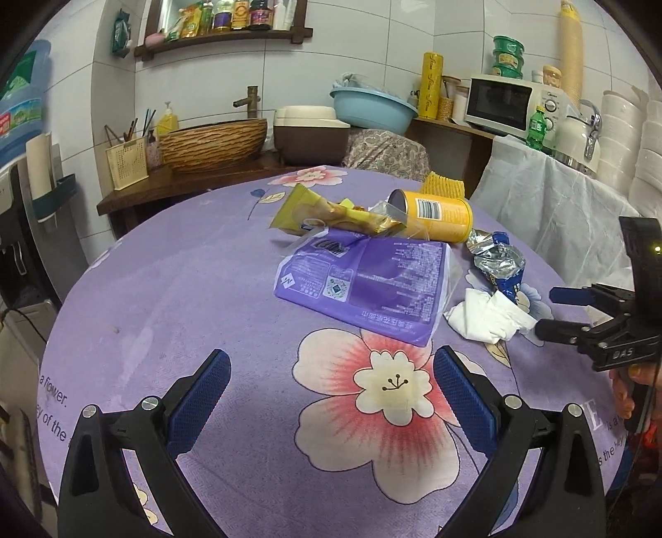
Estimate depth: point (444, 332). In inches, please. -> 8.7
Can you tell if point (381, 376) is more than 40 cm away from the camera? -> No.
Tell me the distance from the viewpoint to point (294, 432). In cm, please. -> 14.2
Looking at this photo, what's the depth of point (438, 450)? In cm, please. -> 13.2
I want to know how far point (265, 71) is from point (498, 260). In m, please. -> 1.123
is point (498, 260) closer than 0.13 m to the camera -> No.
